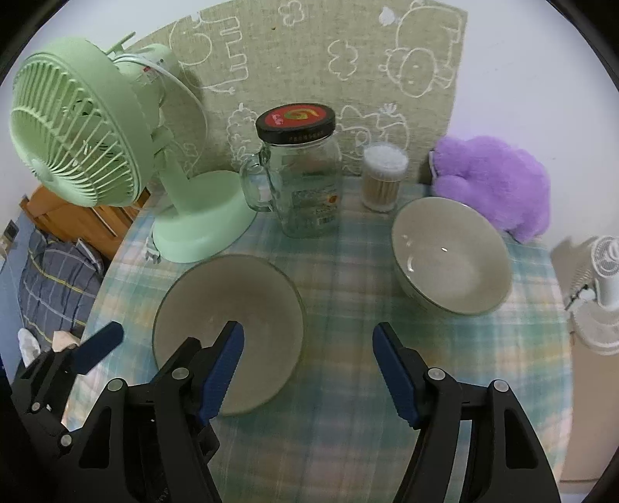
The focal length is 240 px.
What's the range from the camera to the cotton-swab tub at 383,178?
0.247 m

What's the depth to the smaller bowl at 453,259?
0.215 m

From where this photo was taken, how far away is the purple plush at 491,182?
0.216 m

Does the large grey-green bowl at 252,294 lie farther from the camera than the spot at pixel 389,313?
no

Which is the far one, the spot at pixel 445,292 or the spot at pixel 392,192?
the spot at pixel 392,192

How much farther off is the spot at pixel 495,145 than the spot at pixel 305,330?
0.051 m

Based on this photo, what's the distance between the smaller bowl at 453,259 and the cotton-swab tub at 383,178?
0.117 m

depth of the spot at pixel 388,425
0.166 m

